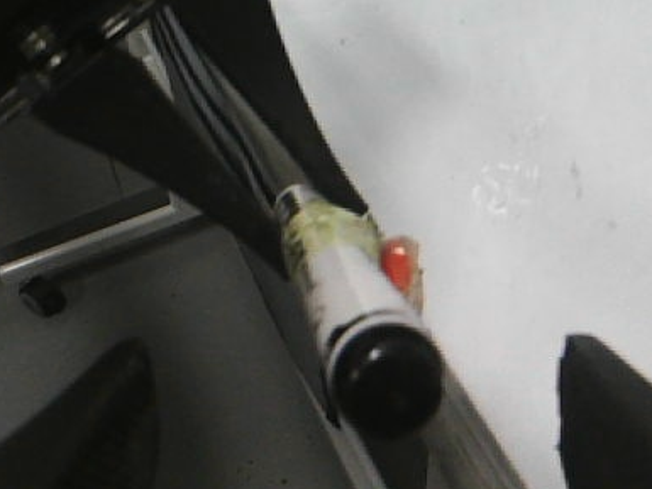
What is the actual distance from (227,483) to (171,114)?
3.526 feet

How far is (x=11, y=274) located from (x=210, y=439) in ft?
1.301

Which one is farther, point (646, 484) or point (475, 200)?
point (475, 200)

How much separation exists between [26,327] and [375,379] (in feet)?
4.291

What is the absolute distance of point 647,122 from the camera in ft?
0.800

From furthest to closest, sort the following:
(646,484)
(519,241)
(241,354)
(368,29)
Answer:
(241,354)
(368,29)
(519,241)
(646,484)

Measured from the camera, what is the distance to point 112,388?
0.097 m

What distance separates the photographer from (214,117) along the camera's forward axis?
0.657 feet

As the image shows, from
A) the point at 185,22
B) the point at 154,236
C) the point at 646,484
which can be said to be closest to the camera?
the point at 646,484

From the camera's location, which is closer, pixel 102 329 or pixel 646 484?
pixel 646 484

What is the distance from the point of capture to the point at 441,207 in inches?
11.31

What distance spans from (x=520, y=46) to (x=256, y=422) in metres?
1.002

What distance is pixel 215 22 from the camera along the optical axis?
18.8 centimetres

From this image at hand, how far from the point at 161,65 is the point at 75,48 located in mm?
26

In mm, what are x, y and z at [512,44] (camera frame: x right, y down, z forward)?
(65, -69, 281)

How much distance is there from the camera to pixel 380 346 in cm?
14.1

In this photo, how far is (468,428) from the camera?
0.262 metres

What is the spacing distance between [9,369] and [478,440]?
1199 millimetres

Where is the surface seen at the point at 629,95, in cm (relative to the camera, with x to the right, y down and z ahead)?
(9.3, -4.6, 24.9)

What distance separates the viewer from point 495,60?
0.284m

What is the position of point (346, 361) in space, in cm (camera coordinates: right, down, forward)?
(0.4, 2.0, 14.2)

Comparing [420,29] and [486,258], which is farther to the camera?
[420,29]

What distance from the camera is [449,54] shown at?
11.73 inches
